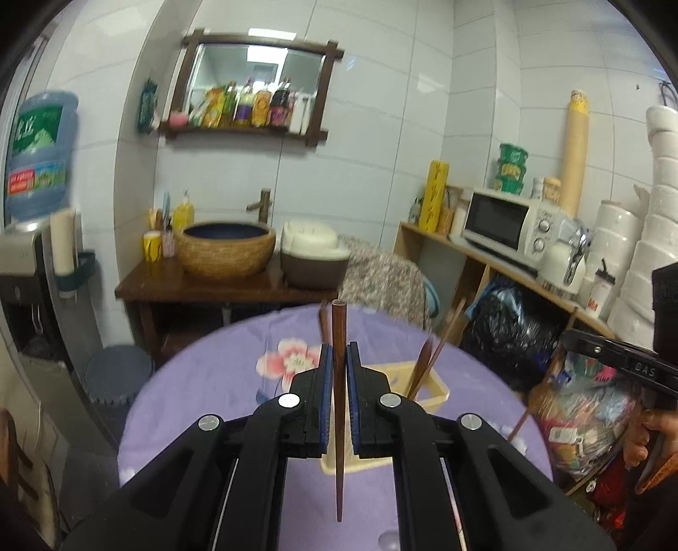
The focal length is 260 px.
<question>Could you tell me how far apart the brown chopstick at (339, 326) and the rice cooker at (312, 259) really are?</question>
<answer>roughly 678 millimeters</answer>
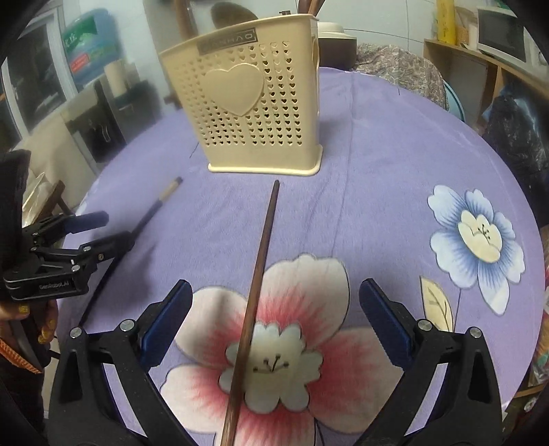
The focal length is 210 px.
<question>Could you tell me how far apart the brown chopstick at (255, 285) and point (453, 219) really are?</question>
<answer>roughly 188 millimeters</answer>
